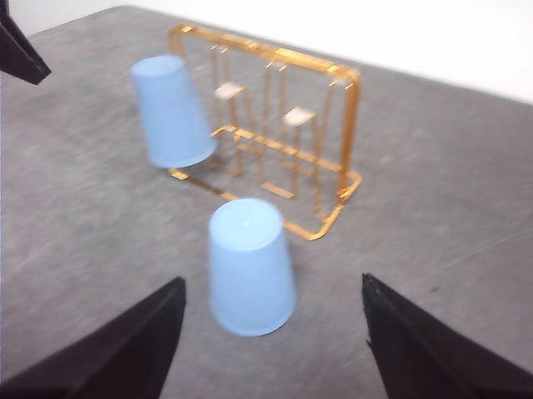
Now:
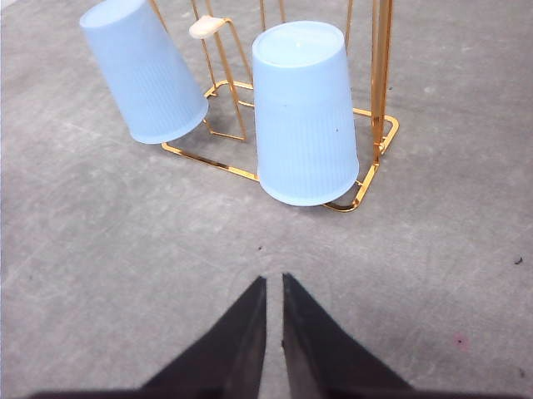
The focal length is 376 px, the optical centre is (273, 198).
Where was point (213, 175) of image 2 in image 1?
[211, 198]
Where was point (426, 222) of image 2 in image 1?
[371, 254]
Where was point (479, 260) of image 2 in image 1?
[405, 285]
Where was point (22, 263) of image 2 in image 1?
[42, 246]
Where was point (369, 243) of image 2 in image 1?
[327, 263]
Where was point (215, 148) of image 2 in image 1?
[214, 178]
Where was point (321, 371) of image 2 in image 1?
on the gripper
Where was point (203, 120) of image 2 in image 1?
[207, 158]
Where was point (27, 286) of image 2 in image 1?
[45, 265]
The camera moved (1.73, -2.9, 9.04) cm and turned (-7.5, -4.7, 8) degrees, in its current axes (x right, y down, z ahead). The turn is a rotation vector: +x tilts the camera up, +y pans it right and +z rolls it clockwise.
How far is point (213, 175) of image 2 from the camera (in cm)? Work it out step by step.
In image 1: (211, 198)
Lens distortion: small
Corrected for the turn = (211, 198) rotated by (7.5, 4.7, -8) degrees = (239, 155)
Parallax in x = 239 − 213 = 26 px
Pixels from centre = 239 − 273 = -34 px
Depth = (focal length × move right − pixels from centre × move ahead) ÷ parallax = (376 × 1.73 − (-34) × 9.04) ÷ 26 = (650.48 − (-307.36)) ÷ 26 = 957.84 ÷ 26 = 36.8 cm
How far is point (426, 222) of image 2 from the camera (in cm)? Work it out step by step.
In image 1: (371, 254)
Lens distortion: small
Corrected for the turn = (371, 254) rotated by (7.5, 4.7, -8) degrees = (407, 189)
Parallax in y = 189 − 222 = -33 px
Pixels from centre = 189 − 198 = -9 px
Depth = (focal length × move down − pixels from centre × move ahead) ÷ parallax = (376 × (-2.9) − (-9) × 9.04) ÷ (-33) = (-1090.4 − (-81.36)) ÷ (-33) = -1009.04 ÷ (-33) = 30.6 cm
